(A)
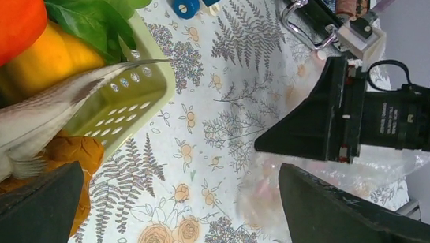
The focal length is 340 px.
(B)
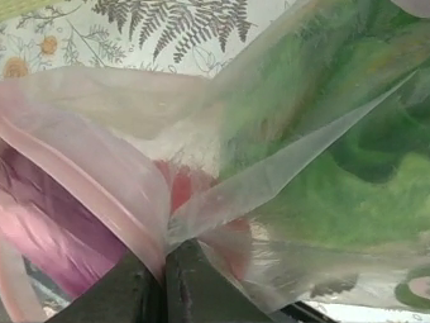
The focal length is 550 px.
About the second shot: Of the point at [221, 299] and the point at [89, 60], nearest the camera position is the point at [221, 299].
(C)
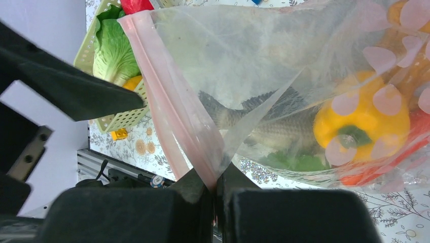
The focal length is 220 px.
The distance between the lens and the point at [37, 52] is 15 cm.
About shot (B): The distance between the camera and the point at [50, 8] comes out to 52 cm.
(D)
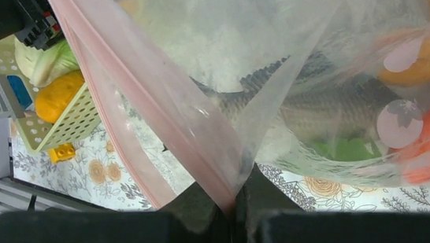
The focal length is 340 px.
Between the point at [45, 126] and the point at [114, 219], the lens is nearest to the point at [114, 219].
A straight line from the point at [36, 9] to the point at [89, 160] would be 29 cm long.
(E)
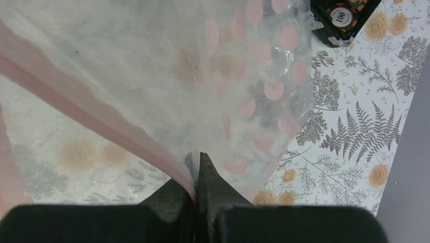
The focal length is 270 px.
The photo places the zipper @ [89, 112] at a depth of 29 cm.
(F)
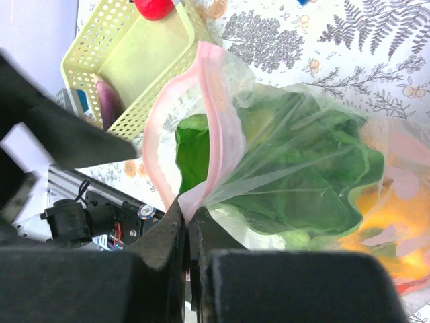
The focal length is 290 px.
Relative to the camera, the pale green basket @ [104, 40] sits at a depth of 56 cm.
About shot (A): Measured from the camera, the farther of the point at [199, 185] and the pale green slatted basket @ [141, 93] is the point at [199, 185].
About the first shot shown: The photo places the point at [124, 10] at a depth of 22 cm.
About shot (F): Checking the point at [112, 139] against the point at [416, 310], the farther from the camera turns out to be the point at [416, 310].
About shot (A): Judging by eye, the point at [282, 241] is 44 cm from the camera.
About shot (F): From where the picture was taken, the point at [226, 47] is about 44 cm away.
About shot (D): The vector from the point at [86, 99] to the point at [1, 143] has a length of 44 cm.
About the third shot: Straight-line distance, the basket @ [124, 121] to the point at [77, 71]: 36 cm.
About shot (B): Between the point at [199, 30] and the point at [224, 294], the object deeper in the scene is the point at [199, 30].
